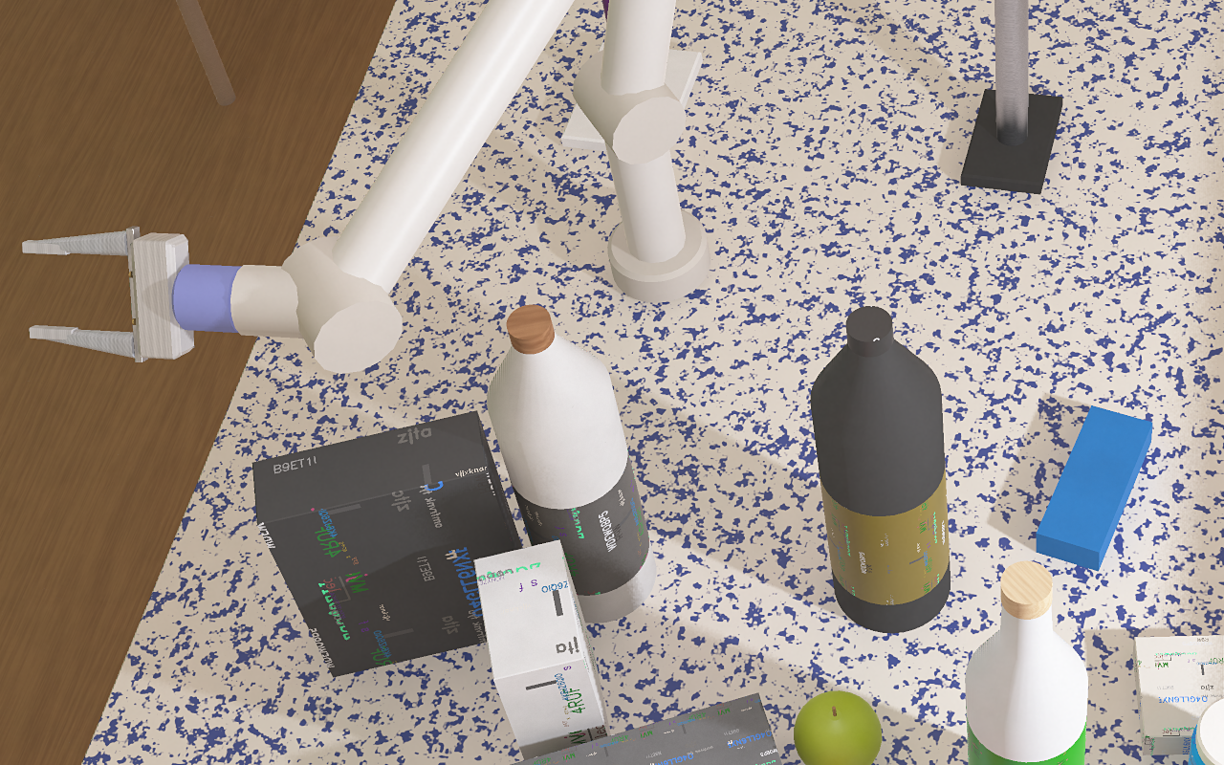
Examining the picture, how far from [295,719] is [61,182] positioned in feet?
5.565

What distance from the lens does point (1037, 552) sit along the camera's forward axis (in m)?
1.614

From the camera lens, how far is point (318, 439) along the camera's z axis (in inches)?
70.37

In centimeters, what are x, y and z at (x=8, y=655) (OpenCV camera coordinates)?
(-74.0, 33.5, 262.0)

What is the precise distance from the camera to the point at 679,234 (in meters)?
1.796

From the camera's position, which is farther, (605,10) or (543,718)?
(605,10)

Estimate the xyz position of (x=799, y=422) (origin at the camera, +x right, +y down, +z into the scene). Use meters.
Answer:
(0.152, 0.032, 1.723)

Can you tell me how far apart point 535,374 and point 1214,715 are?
0.502m

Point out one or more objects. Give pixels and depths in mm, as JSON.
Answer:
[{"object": "box", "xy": [540, 649], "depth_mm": 1448}, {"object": "bottle", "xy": [1026, 682], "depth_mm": 1300}]

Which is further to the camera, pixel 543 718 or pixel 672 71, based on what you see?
pixel 672 71

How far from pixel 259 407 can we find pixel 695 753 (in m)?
0.550

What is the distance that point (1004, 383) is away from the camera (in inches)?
67.57

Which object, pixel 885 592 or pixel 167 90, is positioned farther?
pixel 167 90

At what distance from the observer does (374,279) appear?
1.458 metres

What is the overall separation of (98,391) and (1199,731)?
5.992 feet

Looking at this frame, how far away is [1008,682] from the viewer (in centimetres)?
130.5

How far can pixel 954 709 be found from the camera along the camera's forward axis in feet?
5.068

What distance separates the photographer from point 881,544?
58.98 inches
